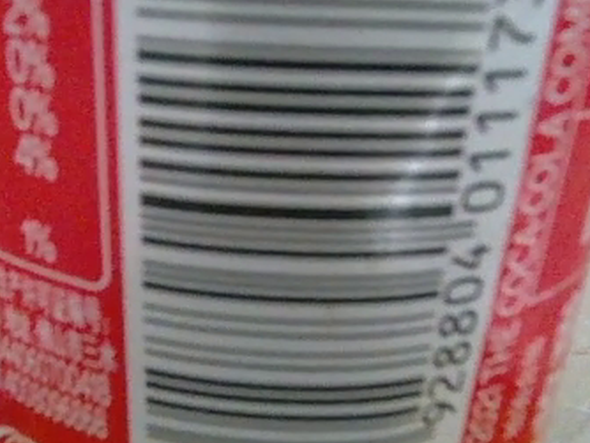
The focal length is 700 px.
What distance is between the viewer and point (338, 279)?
0.133 ft

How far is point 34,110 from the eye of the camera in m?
0.04

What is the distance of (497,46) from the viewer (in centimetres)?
3.9

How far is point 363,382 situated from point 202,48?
0.072ft

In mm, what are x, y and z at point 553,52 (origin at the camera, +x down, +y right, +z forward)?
(-10, 15, 41)

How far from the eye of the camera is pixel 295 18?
0.04 metres

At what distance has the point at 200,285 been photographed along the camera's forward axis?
0.04 metres

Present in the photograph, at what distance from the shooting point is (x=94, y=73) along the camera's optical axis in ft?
0.12

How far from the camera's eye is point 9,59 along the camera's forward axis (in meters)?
0.04

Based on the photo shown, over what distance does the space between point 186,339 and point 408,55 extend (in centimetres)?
2.1

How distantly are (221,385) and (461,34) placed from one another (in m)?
0.03

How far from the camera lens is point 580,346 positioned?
0.393 feet

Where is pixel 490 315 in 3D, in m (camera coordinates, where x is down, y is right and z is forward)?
(0.006, 0.013, 0.046)

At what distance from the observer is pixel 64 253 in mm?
42

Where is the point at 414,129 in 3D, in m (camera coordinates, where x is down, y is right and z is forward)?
(-0.005, 0.006, 0.039)
